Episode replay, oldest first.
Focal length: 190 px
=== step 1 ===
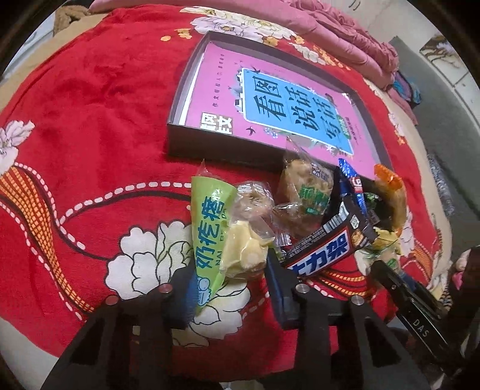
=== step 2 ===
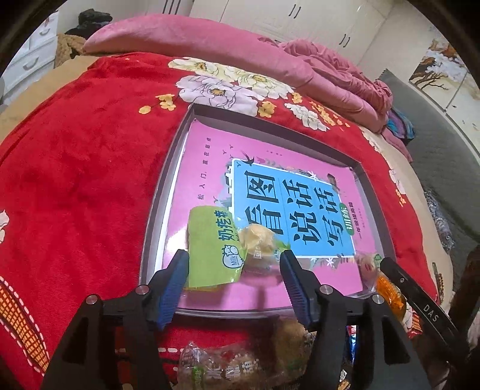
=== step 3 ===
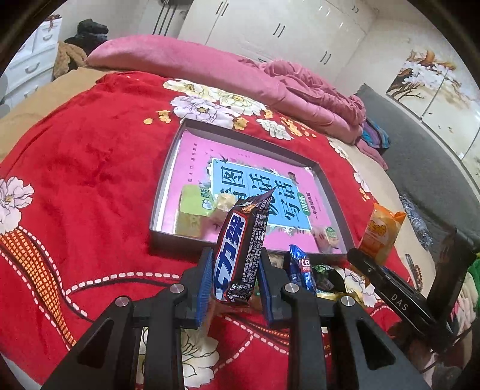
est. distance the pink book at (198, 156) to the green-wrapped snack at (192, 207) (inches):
5.2
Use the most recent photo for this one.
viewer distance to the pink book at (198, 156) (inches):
11.2
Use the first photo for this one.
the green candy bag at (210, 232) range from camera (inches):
3.8
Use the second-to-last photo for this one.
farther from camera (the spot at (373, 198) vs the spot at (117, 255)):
spot at (373, 198)
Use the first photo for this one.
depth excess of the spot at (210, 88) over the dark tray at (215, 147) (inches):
1.6
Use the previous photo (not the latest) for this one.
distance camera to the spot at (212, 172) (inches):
7.6
